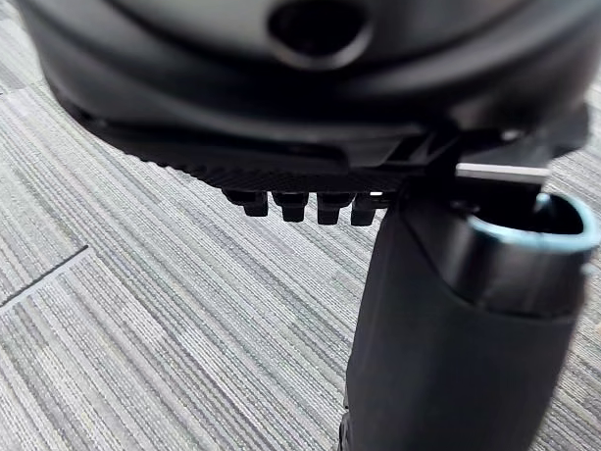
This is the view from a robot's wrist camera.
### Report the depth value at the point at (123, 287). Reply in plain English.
45.1cm.

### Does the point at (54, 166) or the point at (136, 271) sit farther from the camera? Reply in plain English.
The point at (54, 166) is deeper.

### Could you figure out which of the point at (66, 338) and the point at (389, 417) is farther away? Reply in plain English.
Looks like the point at (66, 338).

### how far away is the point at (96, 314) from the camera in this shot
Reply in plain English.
Approximately 43.1cm.

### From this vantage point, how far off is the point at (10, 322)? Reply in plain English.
Roughly 42.3cm from the viewpoint.

